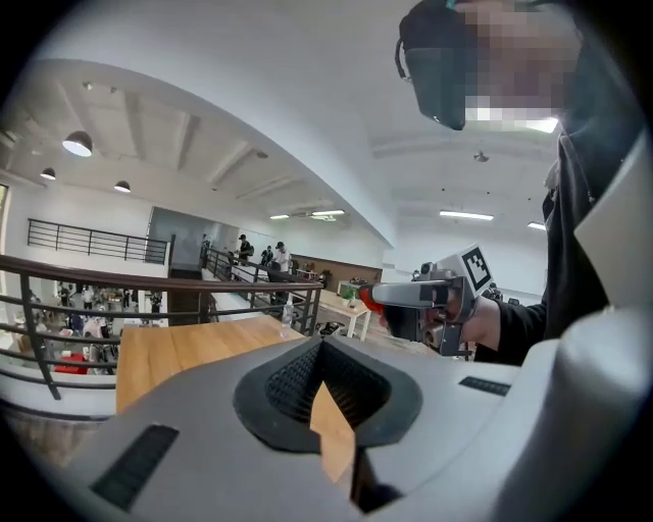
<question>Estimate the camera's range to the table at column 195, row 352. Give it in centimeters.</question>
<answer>46 centimetres</answer>
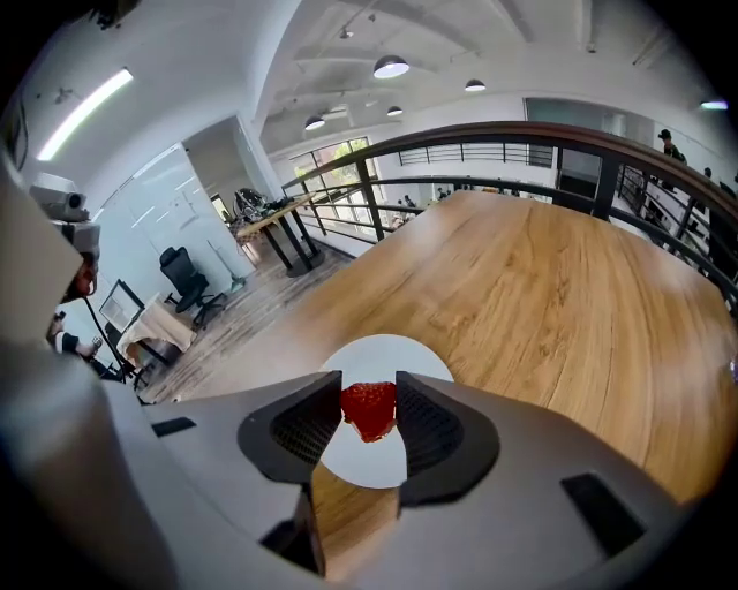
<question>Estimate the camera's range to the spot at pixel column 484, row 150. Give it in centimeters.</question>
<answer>334 centimetres</answer>
